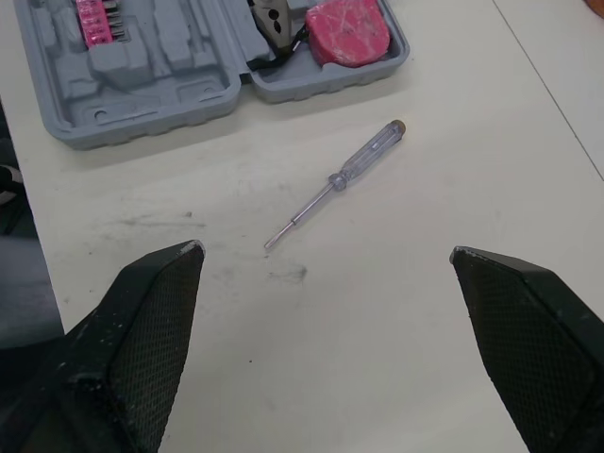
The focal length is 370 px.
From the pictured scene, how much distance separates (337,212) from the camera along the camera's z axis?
0.243 m

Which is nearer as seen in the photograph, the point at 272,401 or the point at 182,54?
the point at 272,401

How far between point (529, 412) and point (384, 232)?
18.0cm

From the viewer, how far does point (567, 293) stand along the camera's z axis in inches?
2.68

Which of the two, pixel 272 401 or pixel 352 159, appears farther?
pixel 352 159

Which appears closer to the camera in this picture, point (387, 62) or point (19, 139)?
point (19, 139)

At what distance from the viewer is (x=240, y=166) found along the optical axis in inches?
9.30

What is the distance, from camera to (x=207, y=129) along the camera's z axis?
0.240 metres

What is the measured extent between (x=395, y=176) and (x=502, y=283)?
0.628 feet

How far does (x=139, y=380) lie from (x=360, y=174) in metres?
0.215

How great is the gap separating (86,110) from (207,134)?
0.242ft

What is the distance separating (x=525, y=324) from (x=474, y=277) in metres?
0.022

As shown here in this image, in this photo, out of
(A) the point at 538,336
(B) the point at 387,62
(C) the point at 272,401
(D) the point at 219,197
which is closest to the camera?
(A) the point at 538,336

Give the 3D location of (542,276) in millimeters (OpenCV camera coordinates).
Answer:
(47, 10, 72)

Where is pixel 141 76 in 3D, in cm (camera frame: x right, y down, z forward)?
(-10.0, -9.3, 22.4)

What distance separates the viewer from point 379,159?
0.863 feet

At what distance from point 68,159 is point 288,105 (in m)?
0.145

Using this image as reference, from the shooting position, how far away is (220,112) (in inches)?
9.32

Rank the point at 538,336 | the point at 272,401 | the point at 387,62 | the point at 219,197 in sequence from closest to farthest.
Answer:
the point at 538,336
the point at 272,401
the point at 219,197
the point at 387,62

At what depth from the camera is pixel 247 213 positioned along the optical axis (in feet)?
0.750

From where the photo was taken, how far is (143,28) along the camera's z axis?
235 millimetres

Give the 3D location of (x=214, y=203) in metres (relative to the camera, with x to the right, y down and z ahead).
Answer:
(-0.055, -0.015, 0.226)

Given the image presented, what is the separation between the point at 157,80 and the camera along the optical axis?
0.228m
